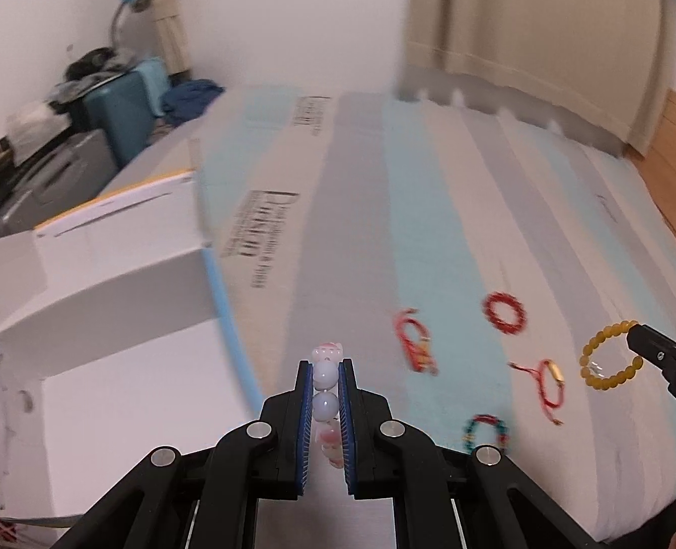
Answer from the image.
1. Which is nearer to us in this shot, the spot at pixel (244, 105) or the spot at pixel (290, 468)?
The spot at pixel (290, 468)
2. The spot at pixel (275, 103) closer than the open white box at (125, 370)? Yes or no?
No
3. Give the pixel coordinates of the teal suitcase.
(130, 99)
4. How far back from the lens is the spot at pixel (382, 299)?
~42.8 centimeters
